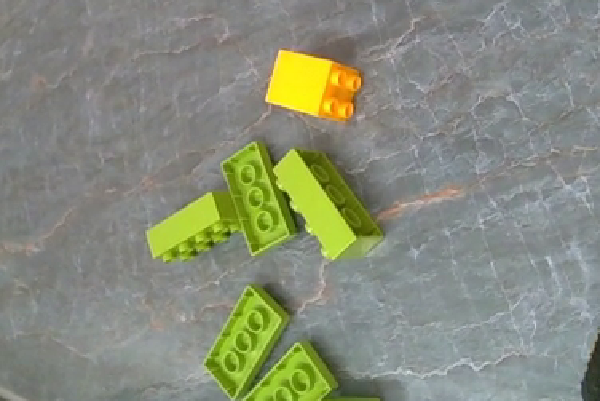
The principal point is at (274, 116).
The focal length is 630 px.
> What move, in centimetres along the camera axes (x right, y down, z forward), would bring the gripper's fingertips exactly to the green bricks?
(-0.9, 1.3, 29.1)
